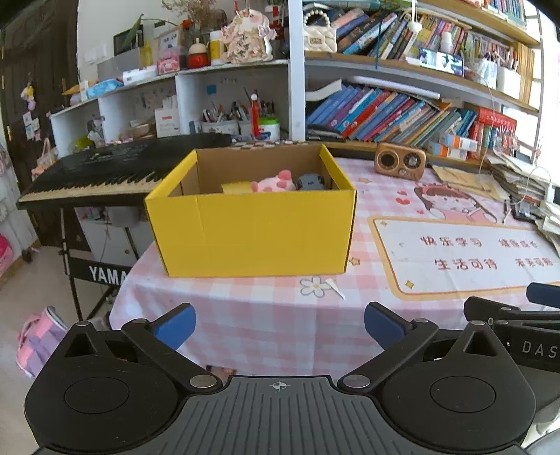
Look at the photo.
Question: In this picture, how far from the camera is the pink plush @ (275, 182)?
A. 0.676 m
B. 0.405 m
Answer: B. 0.405 m

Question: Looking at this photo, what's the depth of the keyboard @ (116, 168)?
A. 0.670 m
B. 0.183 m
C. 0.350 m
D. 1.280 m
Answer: A. 0.670 m

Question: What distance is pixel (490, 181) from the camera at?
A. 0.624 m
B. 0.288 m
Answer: A. 0.624 m

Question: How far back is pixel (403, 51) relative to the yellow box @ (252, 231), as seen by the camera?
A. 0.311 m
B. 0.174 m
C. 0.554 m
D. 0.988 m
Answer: A. 0.311 m

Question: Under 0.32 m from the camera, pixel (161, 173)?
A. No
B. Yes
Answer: A. No

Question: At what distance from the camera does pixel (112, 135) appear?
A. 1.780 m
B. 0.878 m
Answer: B. 0.878 m

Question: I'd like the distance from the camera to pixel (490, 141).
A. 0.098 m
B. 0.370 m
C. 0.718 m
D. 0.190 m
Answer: C. 0.718 m

